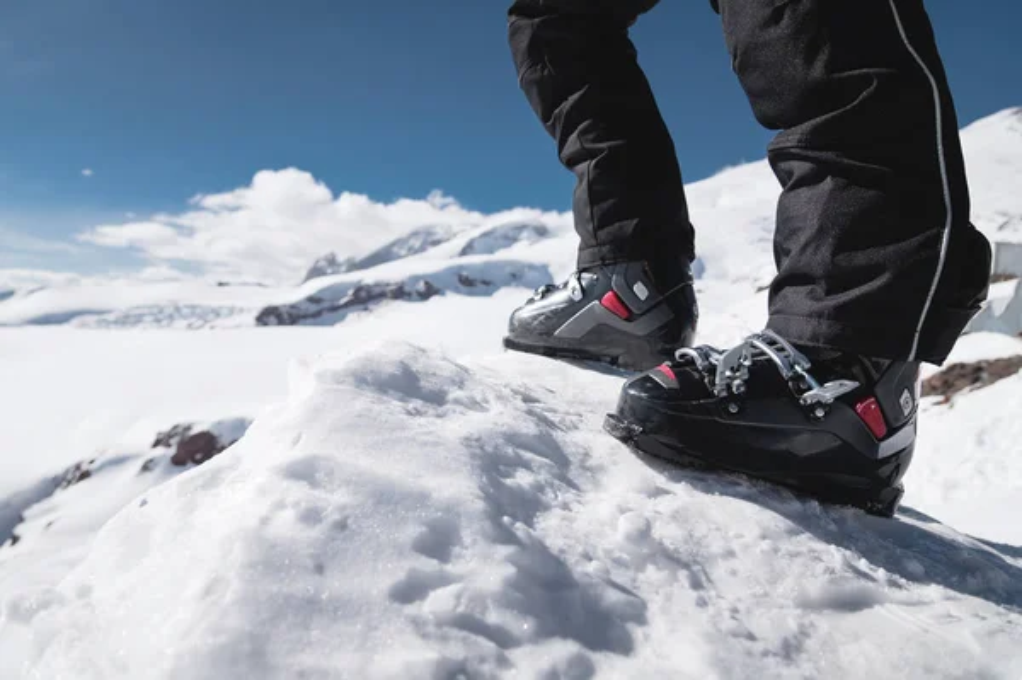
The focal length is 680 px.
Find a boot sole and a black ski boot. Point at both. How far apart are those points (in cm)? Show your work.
Boot sole: at (801, 486), depth ≈ 68.2 cm
Black ski boot: at (779, 420), depth ≈ 68.1 cm
Offset in the image plane ≈ 7.1 cm
Depth offset = 68.2 - 68.1 = 0.1 cm
Distance = √(offset in the image plane² + depth offset²) = √(7.1² + 0.1²) = 7.1 cm
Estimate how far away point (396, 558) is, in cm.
64.4
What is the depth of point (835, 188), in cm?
67.8
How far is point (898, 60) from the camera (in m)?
0.673
